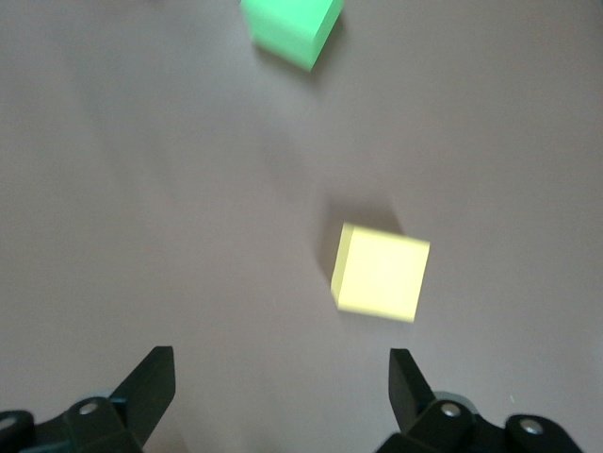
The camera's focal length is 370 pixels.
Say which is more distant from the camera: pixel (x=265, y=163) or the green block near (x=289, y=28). pixel (x=265, y=163)
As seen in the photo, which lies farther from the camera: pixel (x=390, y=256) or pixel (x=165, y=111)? pixel (x=165, y=111)
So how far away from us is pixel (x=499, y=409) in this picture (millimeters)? 360
